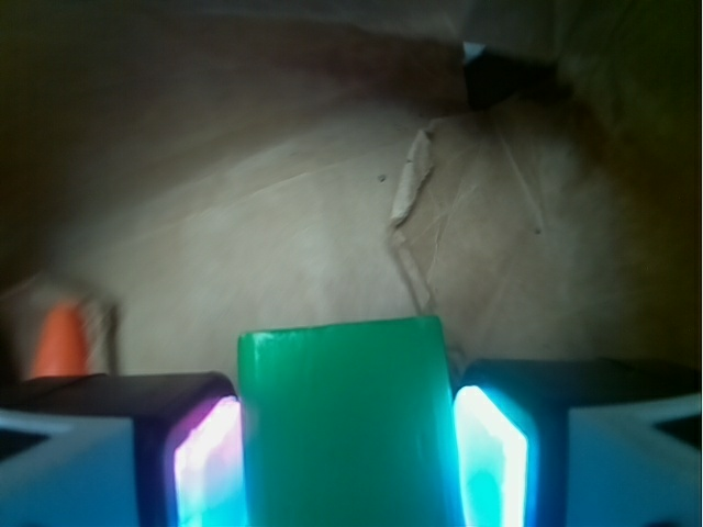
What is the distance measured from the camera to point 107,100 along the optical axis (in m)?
0.097

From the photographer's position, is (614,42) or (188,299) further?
(188,299)

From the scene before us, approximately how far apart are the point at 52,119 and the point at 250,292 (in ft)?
0.248

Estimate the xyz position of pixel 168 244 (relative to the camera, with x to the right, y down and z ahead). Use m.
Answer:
(-0.055, -0.008, 0.120)

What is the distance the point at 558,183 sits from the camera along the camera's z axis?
0.116 m

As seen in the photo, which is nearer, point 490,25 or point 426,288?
point 490,25

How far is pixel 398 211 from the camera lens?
122mm

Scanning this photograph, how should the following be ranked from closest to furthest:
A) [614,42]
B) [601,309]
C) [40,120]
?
[614,42]
[40,120]
[601,309]

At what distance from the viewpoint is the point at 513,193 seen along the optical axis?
0.122 meters

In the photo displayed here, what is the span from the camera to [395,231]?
0.122 metres

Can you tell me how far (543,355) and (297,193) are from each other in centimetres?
9.9

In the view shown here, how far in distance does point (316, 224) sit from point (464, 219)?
50 mm

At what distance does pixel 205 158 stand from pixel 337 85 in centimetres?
5.0

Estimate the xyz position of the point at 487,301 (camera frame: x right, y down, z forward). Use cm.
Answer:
(5.1, 1.1, 11.9)

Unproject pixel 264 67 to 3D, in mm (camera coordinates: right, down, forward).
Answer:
(-21, -61, 107)

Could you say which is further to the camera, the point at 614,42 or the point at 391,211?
the point at 391,211

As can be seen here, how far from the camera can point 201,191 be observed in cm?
12.1

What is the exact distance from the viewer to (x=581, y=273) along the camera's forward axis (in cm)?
11.9

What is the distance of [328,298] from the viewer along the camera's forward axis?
11.9 centimetres

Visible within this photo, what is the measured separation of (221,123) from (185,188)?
2.5 cm

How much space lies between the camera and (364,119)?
0.122m

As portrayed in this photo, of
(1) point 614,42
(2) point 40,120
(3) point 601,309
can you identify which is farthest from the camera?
(3) point 601,309

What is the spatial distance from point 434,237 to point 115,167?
0.348 feet
